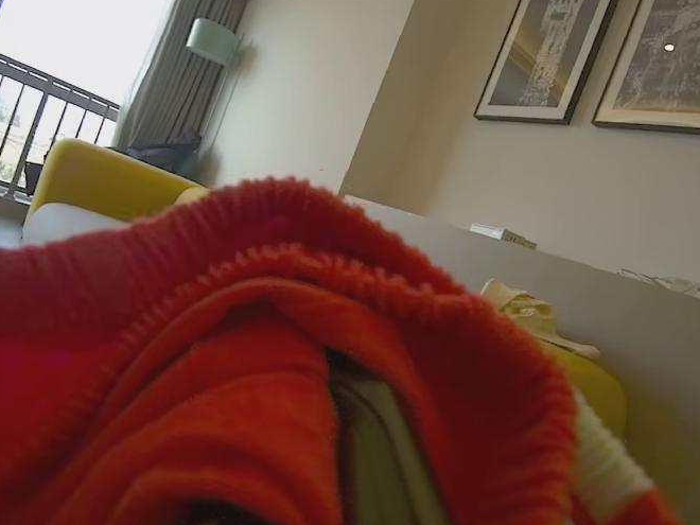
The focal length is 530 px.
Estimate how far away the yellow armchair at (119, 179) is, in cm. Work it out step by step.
Actual span ≈ 67.6 cm
Edge pixels: (39, 177), (194, 182)
Span in the image = √((194 - 39)² + (182 - 177)²) = 155 px
Depth = focal length · actual span / span in the image = 530 · 67.6 / 155 = 231.1 cm
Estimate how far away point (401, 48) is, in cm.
205.4
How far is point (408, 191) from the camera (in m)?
2.08
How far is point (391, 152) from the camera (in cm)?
210.8
